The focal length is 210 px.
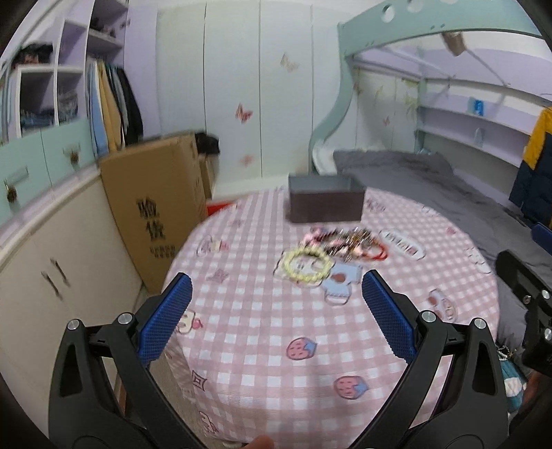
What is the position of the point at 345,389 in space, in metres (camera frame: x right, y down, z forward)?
(0.061, 0.160, 0.137)

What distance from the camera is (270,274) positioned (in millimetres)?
284

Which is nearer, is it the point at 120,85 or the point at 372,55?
the point at 120,85

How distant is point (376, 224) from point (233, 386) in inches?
14.23

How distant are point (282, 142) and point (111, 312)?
1.528 metres

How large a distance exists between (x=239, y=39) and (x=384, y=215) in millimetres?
1488

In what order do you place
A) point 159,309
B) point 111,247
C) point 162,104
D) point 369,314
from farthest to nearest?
1. point 162,104
2. point 111,247
3. point 369,314
4. point 159,309

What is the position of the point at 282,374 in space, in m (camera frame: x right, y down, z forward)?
(0.004, 0.151, 0.157)

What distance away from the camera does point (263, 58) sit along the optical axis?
122.0 cm

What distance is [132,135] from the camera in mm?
1067

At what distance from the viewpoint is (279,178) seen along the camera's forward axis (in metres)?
1.569

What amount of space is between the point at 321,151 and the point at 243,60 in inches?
34.98

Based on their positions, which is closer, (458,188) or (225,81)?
(458,188)

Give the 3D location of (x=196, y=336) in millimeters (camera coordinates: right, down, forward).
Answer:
(-89, 135, 194)

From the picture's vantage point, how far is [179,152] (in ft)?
2.537

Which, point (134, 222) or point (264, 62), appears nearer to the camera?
point (134, 222)

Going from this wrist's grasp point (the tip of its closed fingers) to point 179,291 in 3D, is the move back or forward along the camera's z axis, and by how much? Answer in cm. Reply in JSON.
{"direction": "back", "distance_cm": 3.8}

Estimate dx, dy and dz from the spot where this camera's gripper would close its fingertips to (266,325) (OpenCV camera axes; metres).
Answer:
(-0.012, 0.088, 0.080)

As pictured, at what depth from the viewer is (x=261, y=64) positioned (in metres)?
1.236

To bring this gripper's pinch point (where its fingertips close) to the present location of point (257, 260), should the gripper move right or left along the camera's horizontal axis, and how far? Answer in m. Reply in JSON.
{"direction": "left", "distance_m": 0.029}

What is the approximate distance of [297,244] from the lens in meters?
0.344

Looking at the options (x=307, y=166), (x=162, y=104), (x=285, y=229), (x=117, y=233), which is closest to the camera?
(x=285, y=229)

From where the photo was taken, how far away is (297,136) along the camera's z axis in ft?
5.042

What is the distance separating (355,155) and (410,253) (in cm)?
120.8

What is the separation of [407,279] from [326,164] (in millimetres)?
1292

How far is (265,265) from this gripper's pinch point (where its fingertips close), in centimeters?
17.6

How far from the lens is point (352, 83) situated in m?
1.364
